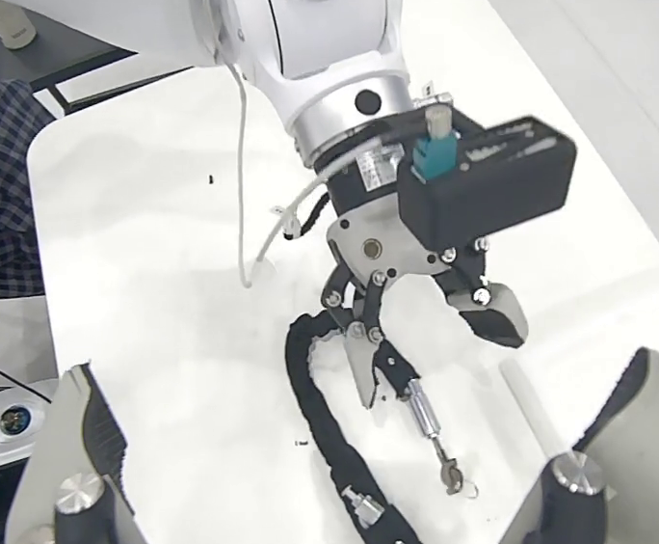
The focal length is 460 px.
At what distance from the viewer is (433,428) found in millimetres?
388

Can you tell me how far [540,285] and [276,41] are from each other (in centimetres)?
32.2

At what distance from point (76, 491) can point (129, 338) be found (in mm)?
415

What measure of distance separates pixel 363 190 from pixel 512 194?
10.2 centimetres

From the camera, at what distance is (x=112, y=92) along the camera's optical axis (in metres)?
1.333

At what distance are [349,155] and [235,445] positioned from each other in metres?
0.278

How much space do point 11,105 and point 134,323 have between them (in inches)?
15.34

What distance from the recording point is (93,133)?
0.585 metres

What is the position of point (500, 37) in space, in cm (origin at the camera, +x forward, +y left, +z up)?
(59.3, -20.9, 28.8)

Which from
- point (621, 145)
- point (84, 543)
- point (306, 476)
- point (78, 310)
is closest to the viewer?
point (84, 543)

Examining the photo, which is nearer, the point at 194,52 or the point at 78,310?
the point at 194,52

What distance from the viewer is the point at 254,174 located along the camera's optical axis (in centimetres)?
53.5

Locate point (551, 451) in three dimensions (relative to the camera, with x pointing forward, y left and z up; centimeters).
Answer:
(36.2, -18.6, -15.0)

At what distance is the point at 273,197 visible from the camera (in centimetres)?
51.8

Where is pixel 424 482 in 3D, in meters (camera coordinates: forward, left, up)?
(0.375, -0.080, -0.182)

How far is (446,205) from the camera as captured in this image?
0.603ft

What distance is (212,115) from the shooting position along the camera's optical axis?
57.8cm

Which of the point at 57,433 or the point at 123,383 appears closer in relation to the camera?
the point at 57,433

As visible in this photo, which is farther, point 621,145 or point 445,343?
point 621,145

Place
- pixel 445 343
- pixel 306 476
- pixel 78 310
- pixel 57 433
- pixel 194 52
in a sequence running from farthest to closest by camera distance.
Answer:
pixel 78 310
pixel 445 343
pixel 306 476
pixel 194 52
pixel 57 433

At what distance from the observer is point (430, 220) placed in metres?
0.189

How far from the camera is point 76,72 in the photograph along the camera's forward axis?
3.211 feet

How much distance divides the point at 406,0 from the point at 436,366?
0.487 meters
